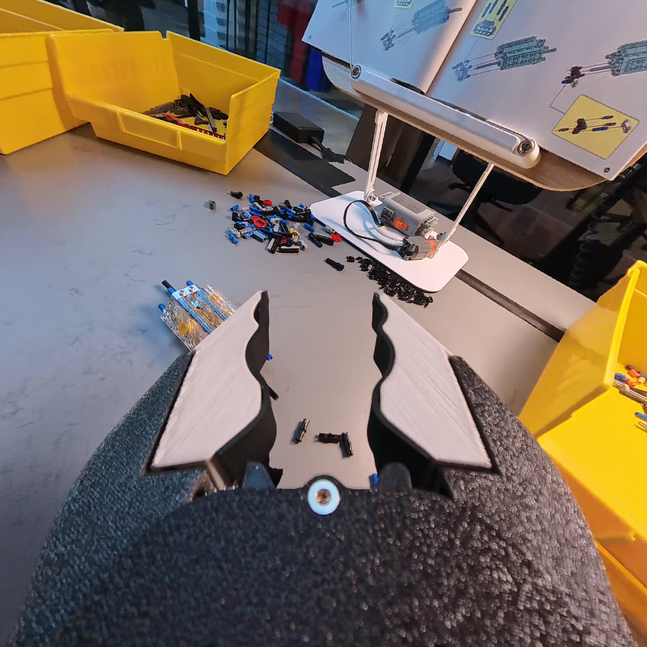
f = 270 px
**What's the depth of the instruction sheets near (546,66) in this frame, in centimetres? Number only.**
22

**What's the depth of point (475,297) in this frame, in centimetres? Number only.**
36

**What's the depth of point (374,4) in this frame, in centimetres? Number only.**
28

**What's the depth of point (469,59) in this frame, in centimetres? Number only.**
25

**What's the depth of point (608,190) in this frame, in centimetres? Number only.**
136

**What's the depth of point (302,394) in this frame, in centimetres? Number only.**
21

